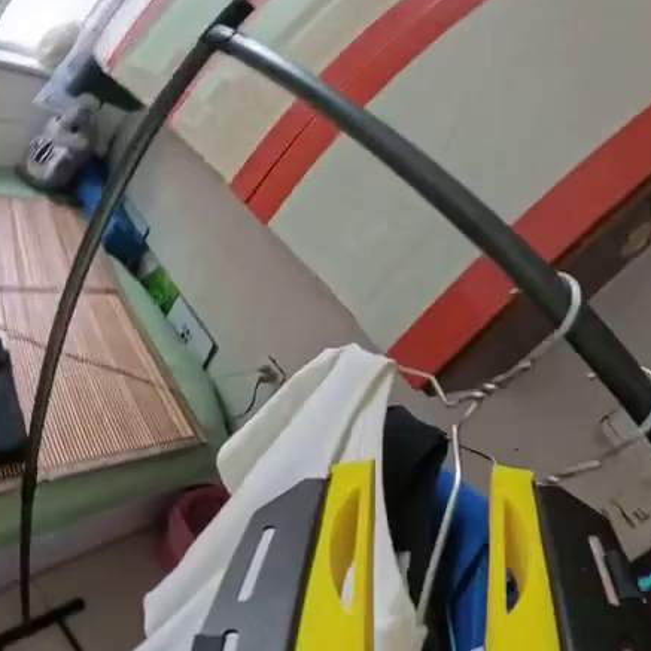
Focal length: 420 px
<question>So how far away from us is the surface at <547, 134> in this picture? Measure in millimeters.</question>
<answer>553 mm</answer>
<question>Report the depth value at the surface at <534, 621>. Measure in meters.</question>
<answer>0.052 m</answer>
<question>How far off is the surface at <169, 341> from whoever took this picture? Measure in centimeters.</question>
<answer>152.9 cm</answer>
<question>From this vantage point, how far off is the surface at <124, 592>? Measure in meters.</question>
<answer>1.202 m</answer>
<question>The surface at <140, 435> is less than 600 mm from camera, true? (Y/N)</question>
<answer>N</answer>
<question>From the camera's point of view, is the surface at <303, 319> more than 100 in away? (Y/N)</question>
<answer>N</answer>
